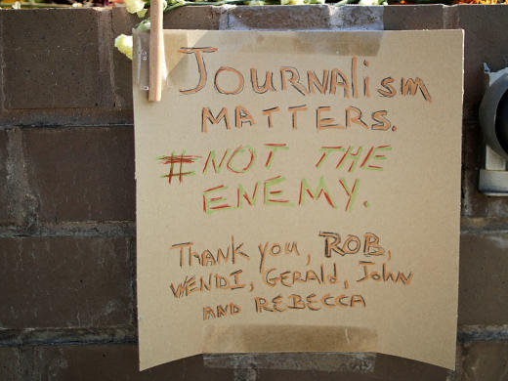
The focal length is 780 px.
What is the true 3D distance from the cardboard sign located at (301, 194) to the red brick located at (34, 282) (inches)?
11.0 inches
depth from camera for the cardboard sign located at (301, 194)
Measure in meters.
0.746 meters
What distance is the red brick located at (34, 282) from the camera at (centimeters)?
77.1 centimeters
